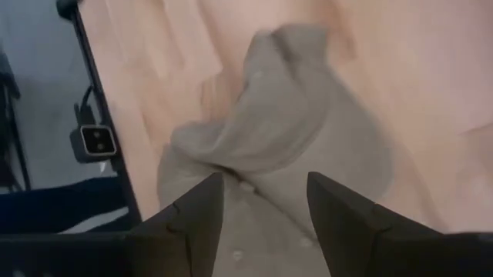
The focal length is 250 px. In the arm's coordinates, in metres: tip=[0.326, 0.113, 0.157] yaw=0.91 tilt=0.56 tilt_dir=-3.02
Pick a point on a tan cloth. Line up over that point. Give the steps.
Tan cloth: pixel (289, 131)
Spot straight below the gripper: (313, 165)
Gap right in the image ~ -0.018 m
Gap up in the image ~ 0.030 m
Image right, in the arm's axes = (cos(yaw), sin(yaw)) = (cos(0.91), sin(0.91)) = (0.614, 0.790)
Image up, in the arm's axes = (-sin(yaw), cos(yaw)) = (-0.790, 0.614)
Move = gap right * image right + gap up * image up = -0.018 * (0.614, 0.790) + 0.030 * (-0.790, 0.614) = (-0.035, 0.004) m
Target = tip + move = (0.326, 0.113) + (-0.035, 0.004) = (0.291, 0.117) m
Length of the move = sqrt((-0.035)**2 + 0.004**2) = 0.035 m
Lined up already (within 0.02 m)? 0.035 >= 0.02, so no
